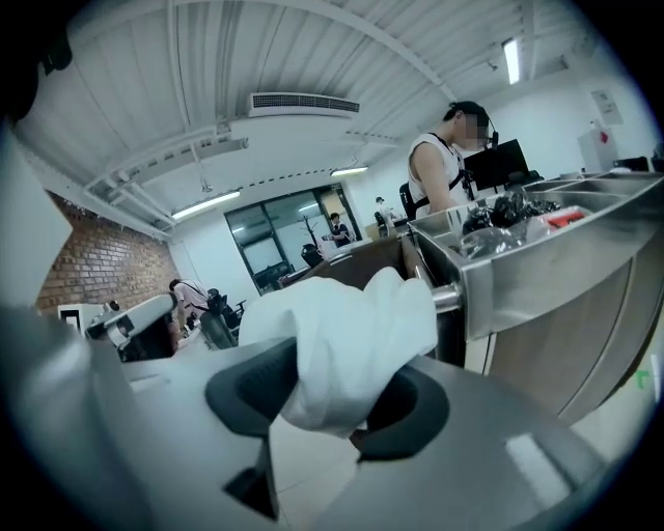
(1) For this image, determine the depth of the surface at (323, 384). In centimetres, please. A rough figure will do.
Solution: About 7cm.
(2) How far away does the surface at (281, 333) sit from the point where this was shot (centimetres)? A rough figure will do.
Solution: About 8cm.
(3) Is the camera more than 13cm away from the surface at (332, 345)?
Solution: Nope.
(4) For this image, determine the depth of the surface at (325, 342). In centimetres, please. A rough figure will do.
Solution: About 7cm.
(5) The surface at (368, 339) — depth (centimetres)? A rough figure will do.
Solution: About 7cm.
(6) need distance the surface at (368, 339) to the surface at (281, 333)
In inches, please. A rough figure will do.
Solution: About 2in.
